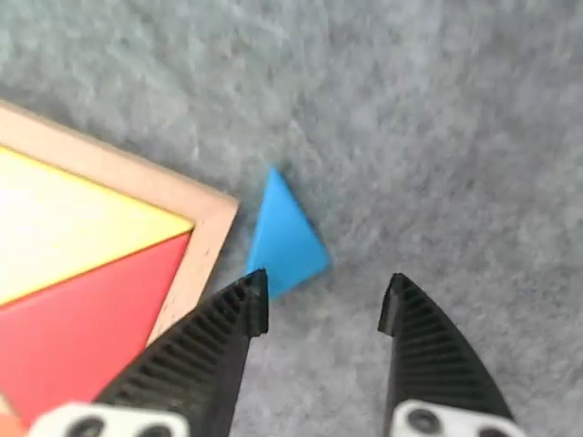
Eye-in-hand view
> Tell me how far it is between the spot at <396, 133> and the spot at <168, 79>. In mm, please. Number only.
74
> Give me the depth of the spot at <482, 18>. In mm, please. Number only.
131
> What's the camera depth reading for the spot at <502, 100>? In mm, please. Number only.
138
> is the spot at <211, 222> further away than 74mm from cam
Yes.
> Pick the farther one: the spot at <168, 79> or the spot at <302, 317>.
spot at <302, 317>
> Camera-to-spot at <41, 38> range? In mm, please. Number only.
118
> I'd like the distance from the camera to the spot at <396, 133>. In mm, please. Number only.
136
